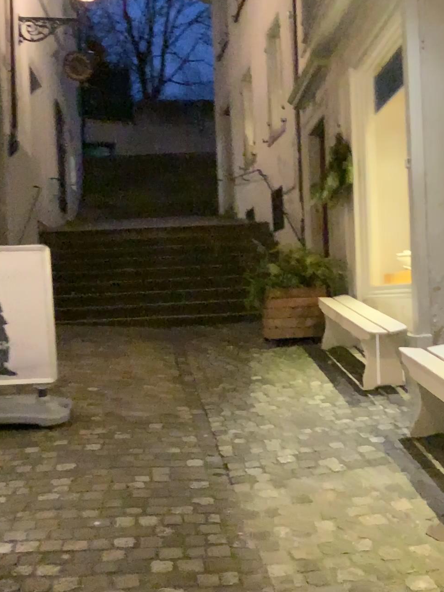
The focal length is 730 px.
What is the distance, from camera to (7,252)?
4.54 metres

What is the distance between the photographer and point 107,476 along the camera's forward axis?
3596 mm

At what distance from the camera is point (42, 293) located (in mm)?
4600

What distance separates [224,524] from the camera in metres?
3.04

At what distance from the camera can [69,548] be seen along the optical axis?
2768 millimetres

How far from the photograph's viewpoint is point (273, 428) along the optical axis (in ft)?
14.3

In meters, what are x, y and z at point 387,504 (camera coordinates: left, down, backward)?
(-0.70, 0.88, -3.09)

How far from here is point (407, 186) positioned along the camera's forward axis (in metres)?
5.04

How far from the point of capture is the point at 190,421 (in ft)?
15.1

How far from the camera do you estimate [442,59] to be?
469 centimetres
